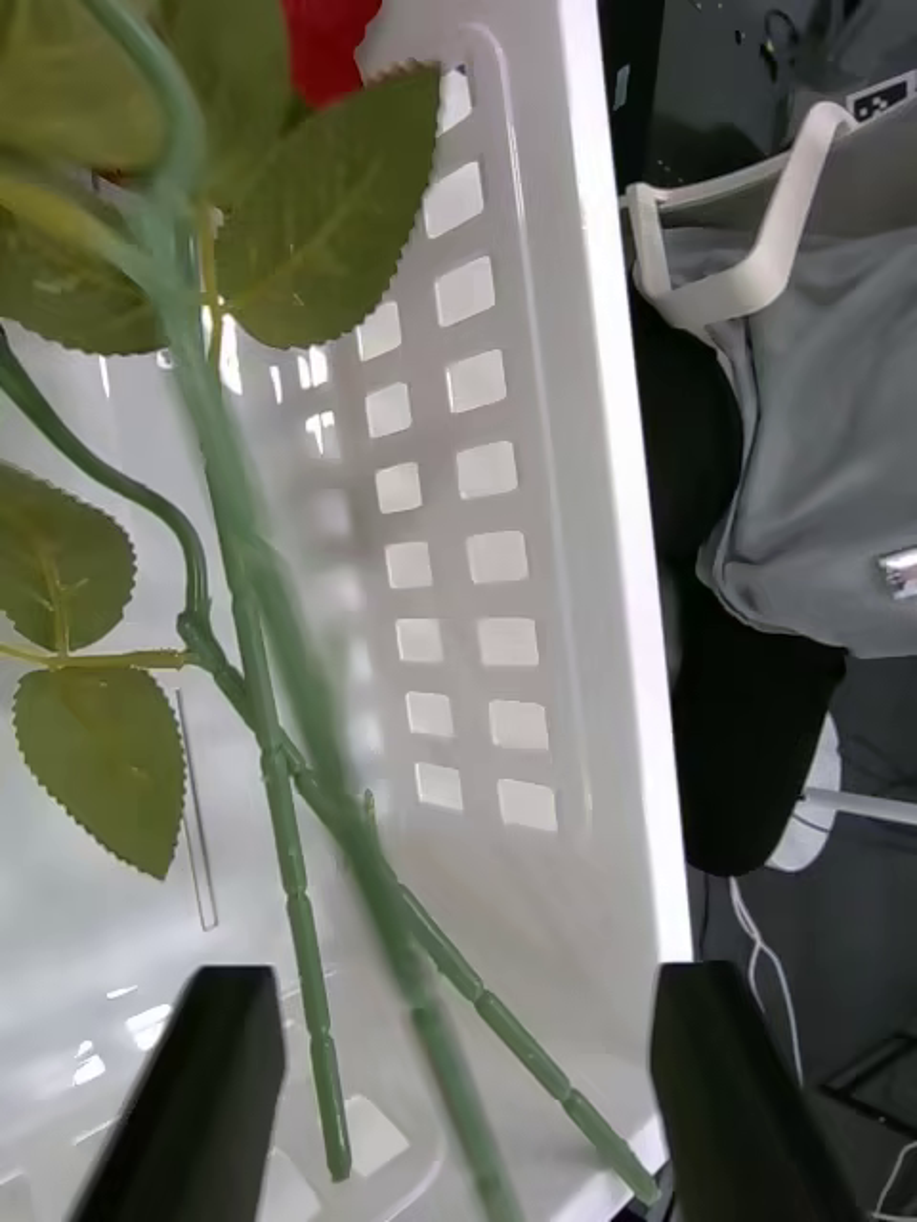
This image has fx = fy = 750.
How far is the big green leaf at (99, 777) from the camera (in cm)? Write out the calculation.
Real span ≈ 3.9 cm
Edges: (99, 669), (99, 841)
Apparent span = 841 - 669 = 172 px
Depth = focal length * real span / apparent span = 750 * 3.9 / 172 = 17.0 cm
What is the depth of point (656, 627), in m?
0.193
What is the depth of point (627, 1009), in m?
0.205
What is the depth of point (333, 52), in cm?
21.4
